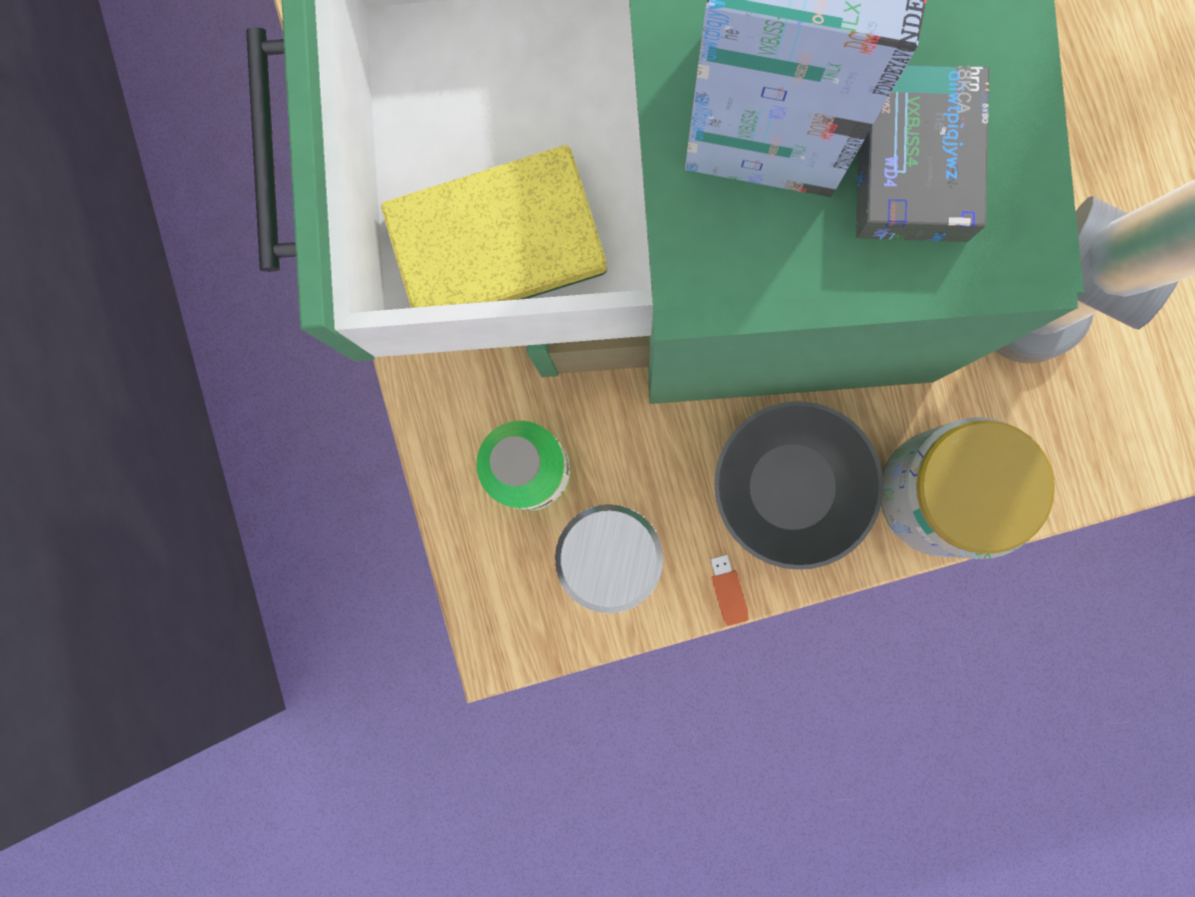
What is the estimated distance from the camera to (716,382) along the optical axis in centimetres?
80.4

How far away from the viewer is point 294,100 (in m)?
0.644

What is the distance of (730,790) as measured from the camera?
1.617 meters

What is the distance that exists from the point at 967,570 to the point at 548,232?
1.057m

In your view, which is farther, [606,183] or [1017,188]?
[606,183]

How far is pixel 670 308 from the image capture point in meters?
0.613

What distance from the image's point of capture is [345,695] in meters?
1.640

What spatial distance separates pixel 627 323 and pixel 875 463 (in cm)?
24.5

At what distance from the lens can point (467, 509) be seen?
2.982ft

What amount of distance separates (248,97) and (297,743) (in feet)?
2.753

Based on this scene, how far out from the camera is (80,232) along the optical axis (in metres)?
1.401

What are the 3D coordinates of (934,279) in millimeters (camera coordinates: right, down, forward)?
(159, -80, 611)

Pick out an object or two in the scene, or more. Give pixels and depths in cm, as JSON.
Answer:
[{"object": "jar", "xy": [968, 489], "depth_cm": 77.9}, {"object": "bowl", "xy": [799, 485], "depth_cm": 89.9}]

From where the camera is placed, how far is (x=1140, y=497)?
35.23 inches

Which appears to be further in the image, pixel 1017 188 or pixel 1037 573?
pixel 1037 573

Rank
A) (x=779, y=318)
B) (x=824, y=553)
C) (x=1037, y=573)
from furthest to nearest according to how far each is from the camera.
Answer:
(x=1037, y=573) → (x=824, y=553) → (x=779, y=318)

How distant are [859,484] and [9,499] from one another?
69.0 centimetres

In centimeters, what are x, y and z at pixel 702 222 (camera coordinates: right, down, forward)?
(5.0, -10.8, 61.6)
